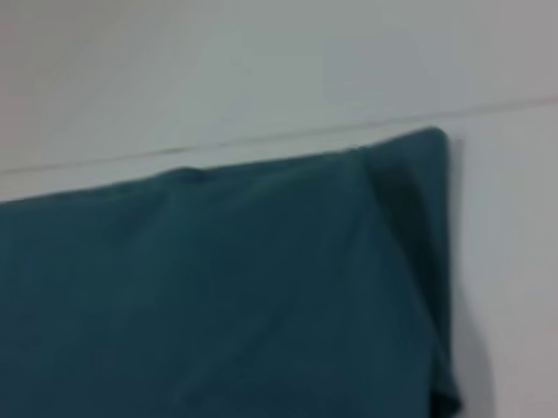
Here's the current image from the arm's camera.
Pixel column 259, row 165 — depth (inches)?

17

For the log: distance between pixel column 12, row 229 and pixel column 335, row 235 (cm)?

24

